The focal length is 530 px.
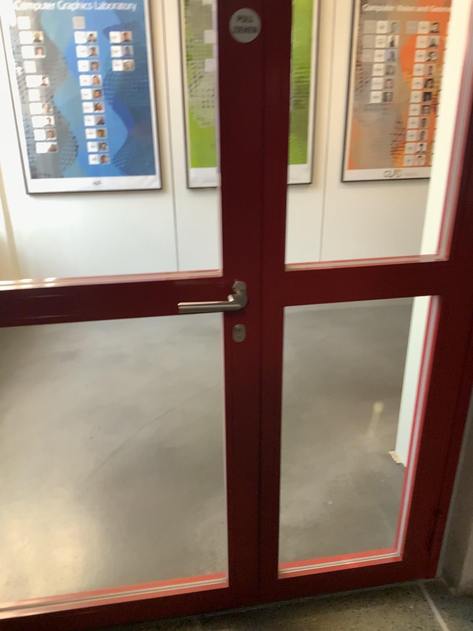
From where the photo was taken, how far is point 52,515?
204 cm

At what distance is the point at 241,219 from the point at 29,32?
291 centimetres

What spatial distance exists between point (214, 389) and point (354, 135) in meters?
2.18

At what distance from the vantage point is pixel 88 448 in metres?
2.41

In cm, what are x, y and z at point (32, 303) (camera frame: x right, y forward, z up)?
(-46, 118, 2)

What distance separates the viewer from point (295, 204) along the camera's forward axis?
4.00 meters

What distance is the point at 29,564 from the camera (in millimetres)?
1831

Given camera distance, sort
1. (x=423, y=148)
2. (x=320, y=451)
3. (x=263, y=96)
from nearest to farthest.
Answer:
(x=263, y=96), (x=320, y=451), (x=423, y=148)

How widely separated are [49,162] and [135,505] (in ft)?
8.25

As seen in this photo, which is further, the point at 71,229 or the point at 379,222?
the point at 379,222

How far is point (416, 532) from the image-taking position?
1.66 metres

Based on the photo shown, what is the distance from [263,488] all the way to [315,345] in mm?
1926

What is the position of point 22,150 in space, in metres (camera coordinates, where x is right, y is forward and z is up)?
(-1.43, 3.50, 1.08)

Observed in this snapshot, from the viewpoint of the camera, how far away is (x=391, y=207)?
4.10 m

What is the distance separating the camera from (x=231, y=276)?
123 cm

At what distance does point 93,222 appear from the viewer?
379 cm

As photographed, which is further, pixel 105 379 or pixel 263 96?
pixel 105 379

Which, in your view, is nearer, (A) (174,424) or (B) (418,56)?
(A) (174,424)

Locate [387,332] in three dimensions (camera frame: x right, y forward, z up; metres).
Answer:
(1.00, 3.53, -0.13)

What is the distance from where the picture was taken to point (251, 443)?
143 cm

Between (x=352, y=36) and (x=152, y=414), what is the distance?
2.81 metres

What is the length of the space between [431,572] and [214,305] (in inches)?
47.3

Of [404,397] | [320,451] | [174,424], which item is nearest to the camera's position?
[404,397]
